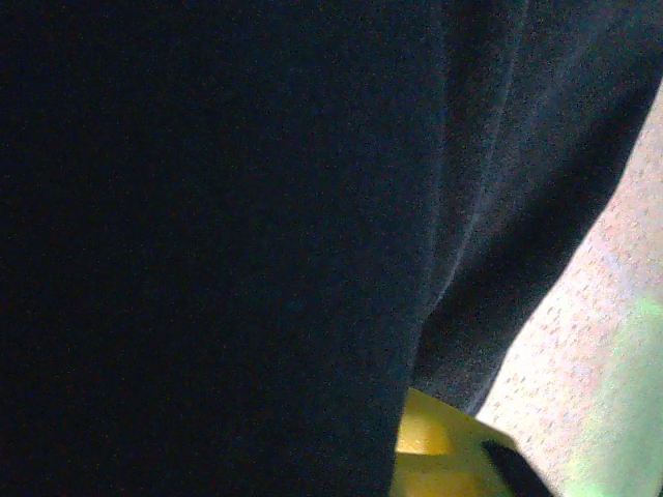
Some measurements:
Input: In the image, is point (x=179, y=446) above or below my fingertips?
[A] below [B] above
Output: [A] below
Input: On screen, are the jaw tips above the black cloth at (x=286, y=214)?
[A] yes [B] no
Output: [B] no
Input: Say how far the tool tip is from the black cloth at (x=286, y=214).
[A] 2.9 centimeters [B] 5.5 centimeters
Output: [B] 5.5 centimeters
